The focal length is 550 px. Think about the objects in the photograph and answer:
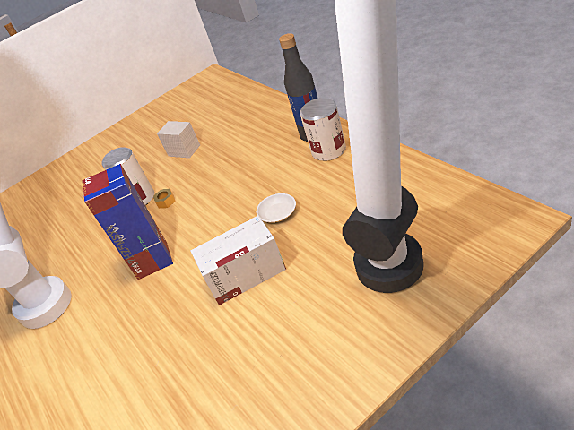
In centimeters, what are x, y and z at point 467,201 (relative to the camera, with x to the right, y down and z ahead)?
(31.3, -2.4, 94.8)

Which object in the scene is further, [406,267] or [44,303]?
[44,303]

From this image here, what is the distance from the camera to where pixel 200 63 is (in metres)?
1.575

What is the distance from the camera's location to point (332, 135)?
108.7 centimetres

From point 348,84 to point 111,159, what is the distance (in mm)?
652

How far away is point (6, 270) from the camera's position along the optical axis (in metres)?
0.906

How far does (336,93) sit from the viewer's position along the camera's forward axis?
8.688 ft

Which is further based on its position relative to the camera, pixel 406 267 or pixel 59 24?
pixel 59 24

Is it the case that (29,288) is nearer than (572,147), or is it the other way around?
(29,288)

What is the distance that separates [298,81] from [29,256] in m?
0.673

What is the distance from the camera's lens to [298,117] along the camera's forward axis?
116.1 cm

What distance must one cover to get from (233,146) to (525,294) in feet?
3.156

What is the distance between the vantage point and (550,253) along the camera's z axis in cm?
167.0

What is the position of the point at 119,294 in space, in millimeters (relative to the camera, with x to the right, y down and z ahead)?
(-306, 145, 1004)

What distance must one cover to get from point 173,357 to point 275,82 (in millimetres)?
2217

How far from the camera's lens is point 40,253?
3.785 ft

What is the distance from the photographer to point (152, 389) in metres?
0.835
